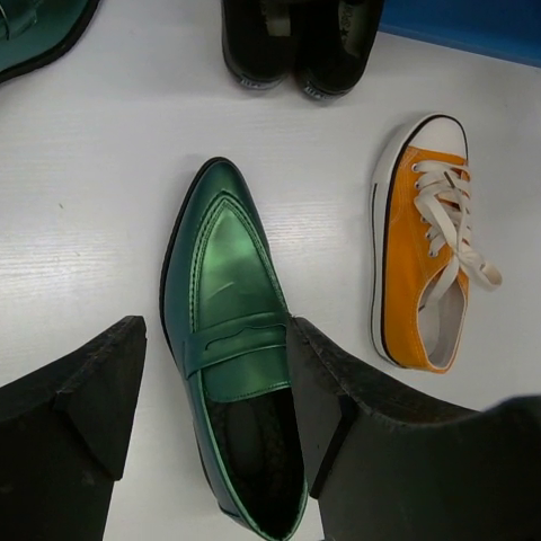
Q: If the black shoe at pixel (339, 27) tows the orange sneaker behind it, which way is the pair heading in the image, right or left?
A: left
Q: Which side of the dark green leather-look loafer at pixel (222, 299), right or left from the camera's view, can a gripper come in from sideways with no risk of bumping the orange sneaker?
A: left
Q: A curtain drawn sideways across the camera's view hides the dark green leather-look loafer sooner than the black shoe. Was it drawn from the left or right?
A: left
